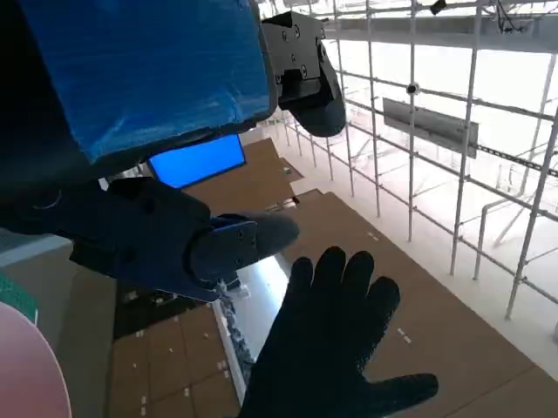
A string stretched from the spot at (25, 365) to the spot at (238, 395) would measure 1.94 m.
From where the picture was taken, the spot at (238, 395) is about 2.00 m away.
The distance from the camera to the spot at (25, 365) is 0.31 m.
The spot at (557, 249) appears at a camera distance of 2.59 m.
